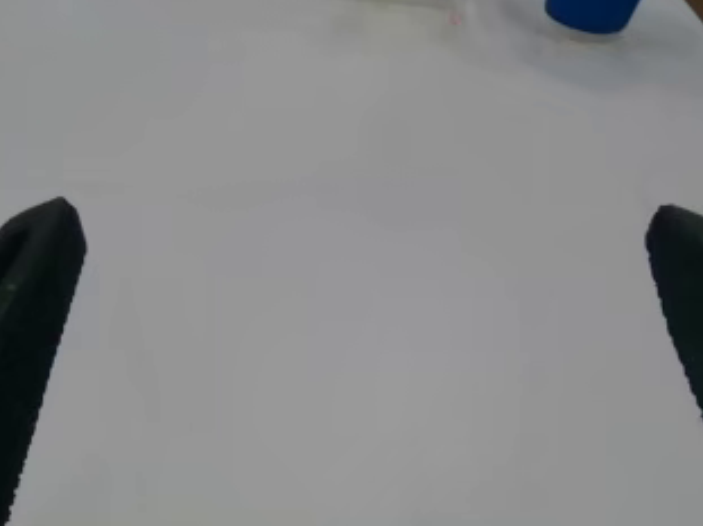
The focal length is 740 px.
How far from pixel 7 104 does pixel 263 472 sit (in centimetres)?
25.4

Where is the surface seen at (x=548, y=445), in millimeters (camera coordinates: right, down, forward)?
(71, 66, 270)

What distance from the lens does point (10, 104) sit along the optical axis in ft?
1.24

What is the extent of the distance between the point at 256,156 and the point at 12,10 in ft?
0.70

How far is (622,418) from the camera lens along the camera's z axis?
0.929 ft

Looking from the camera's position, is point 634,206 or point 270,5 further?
point 270,5

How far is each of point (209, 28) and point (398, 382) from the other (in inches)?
11.34

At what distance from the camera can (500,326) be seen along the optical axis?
1.013ft

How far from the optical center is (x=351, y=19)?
0.50 meters

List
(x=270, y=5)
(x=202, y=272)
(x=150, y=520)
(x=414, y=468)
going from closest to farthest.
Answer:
(x=150, y=520)
(x=414, y=468)
(x=202, y=272)
(x=270, y=5)

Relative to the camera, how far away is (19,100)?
382 mm

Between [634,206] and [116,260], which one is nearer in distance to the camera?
[116,260]

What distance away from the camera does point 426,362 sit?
0.952ft

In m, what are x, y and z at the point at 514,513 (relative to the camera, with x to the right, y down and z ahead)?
(0.054, 0.084, 0.248)

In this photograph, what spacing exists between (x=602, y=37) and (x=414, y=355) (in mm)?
333

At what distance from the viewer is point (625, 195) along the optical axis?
388 millimetres

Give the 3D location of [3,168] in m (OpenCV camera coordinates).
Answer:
(-0.167, -0.045, 0.341)

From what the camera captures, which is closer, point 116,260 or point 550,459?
point 550,459

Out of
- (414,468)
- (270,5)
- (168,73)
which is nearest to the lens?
(414,468)

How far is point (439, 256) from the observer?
0.34 metres

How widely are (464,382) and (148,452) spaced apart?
121 mm

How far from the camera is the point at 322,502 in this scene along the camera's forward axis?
24.1 centimetres

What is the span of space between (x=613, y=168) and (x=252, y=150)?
7.68 inches
